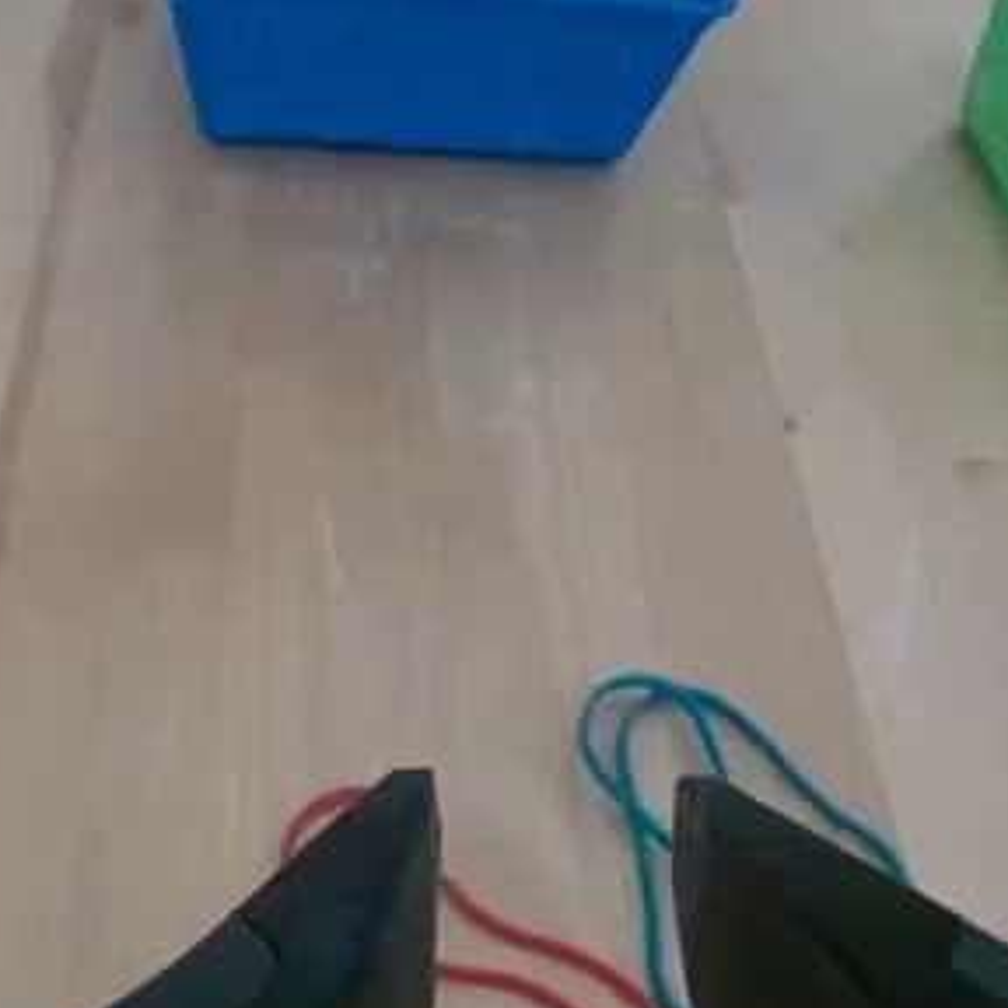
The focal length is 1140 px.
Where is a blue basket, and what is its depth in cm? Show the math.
Pixel: (414, 71)
Opposite edges: (187, 75), (673, 75)
Size in pixels = 673 - 187 = 486 px
Actual size ≈ 13.1 cm
Distance = focal length · actual size / size in pixels = 1140 · 13.1 / 486 = 30.7 cm
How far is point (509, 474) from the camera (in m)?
0.27
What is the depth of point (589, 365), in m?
0.29
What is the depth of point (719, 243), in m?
0.33
